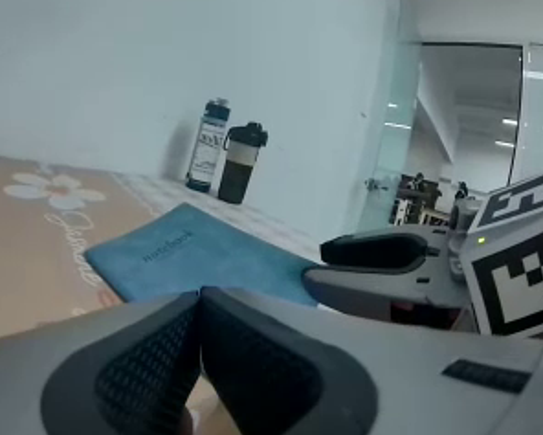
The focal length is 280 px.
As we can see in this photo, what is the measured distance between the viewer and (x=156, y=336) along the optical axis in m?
0.080

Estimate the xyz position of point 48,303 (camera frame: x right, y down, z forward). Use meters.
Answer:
(-0.171, 0.081, 0.180)

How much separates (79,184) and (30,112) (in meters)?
0.220

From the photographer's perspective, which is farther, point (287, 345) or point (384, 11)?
point (384, 11)

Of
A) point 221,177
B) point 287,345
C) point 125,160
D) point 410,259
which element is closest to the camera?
point 287,345

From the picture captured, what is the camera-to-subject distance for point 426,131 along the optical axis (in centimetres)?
395.6

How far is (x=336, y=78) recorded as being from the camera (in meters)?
1.290

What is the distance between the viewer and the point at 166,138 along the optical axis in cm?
71.1

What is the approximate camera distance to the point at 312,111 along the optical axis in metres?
1.215

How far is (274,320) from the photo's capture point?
9.1cm

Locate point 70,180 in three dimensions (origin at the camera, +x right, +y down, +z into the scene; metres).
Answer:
(-0.387, -0.055, 0.444)

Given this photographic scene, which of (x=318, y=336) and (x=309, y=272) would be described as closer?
(x=318, y=336)

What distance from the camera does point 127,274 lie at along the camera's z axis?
0.249m

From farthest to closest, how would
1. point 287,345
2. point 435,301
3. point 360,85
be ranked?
point 360,85, point 435,301, point 287,345

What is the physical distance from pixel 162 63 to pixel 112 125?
219 mm

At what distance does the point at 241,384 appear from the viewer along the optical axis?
0.095m

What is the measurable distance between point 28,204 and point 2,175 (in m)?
0.133

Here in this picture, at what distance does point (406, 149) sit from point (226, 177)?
2266 mm

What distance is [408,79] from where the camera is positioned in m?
2.136

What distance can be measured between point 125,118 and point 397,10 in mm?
2201

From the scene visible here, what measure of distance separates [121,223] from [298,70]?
97.0 centimetres

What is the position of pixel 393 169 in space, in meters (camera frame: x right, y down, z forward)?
(1.047, -0.368, 2.339)
